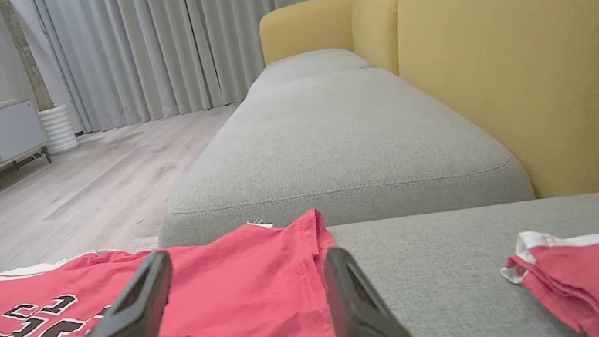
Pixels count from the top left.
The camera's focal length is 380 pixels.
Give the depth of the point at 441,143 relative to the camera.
The point at 441,143 is at a depth of 611 millimeters.
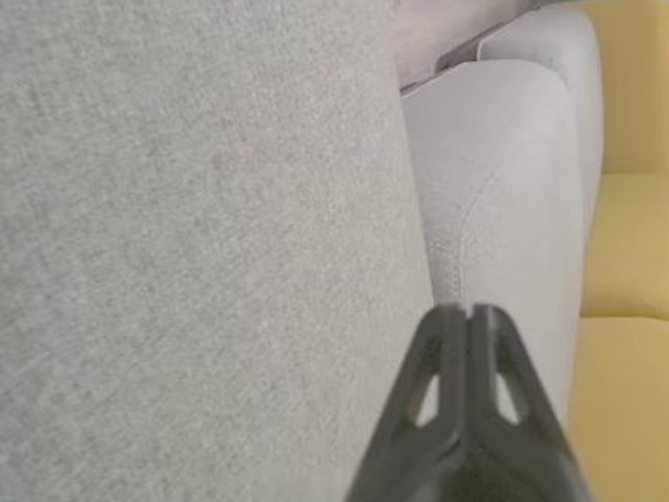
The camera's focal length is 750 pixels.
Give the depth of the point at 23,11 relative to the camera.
The point at 23,11 is at a depth of 153 millimeters.
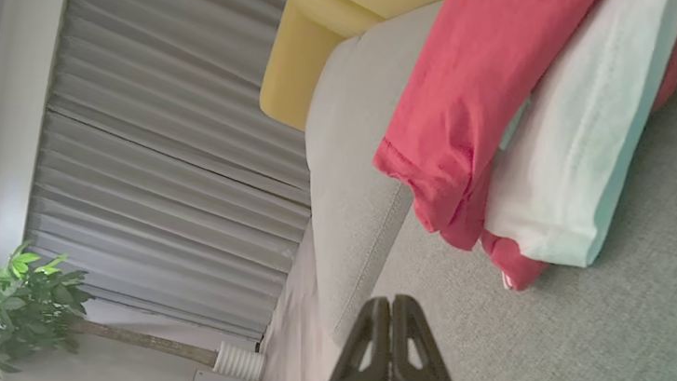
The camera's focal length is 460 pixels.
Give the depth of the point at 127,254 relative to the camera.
The point at 127,254 is at a depth of 3937 millimeters.
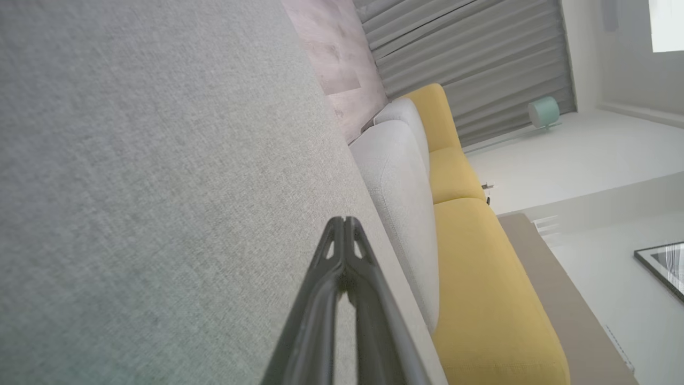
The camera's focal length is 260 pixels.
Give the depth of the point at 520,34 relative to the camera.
The point at 520,34 is at a depth of 2834 millimeters.
